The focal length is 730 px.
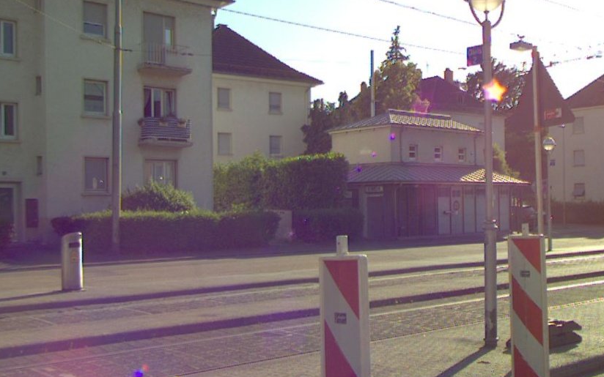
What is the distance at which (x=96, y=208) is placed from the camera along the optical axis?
27940 millimetres

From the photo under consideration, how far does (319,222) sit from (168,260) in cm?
889

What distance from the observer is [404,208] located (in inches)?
1411

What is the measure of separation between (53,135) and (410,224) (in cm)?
1587

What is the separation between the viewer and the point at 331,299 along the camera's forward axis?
11.2 m

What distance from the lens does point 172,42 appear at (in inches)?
1190

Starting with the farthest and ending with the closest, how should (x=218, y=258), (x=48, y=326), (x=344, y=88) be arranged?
1. (x=344, y=88)
2. (x=218, y=258)
3. (x=48, y=326)

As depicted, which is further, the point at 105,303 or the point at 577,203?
the point at 577,203

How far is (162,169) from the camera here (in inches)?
1184

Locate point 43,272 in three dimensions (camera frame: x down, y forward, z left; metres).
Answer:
(2.00, 18.10, 6.37)

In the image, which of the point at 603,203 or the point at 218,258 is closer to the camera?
the point at 218,258

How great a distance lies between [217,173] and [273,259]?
1673 centimetres

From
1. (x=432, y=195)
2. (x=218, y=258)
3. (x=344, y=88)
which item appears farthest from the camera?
(x=344, y=88)

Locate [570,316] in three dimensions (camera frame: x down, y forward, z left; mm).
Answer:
(1527, 8922, -3329)

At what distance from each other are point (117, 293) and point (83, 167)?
15.7m

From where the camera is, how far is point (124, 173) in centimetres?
2879

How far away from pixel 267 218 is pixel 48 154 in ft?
27.4

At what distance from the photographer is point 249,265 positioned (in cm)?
1947

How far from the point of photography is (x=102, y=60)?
2829cm

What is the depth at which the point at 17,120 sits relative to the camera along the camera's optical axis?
26742mm

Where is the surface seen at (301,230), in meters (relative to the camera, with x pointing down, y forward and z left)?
(1.68, 29.85, 0.01)

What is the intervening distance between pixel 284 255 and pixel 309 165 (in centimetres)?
924
